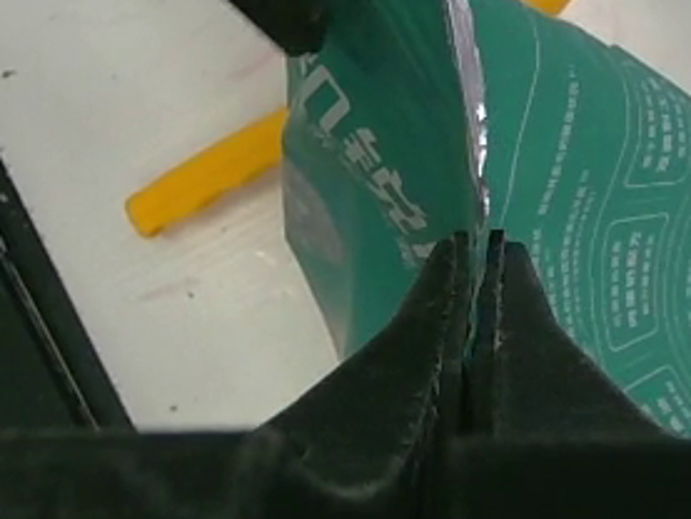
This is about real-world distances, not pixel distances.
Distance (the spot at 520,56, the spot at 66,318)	37.2 centimetres
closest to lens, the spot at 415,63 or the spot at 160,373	The spot at 415,63
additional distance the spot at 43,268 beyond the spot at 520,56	33.0 centimetres
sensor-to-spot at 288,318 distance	48.5 centimetres
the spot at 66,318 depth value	51.1 centimetres
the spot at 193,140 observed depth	49.5 centimetres
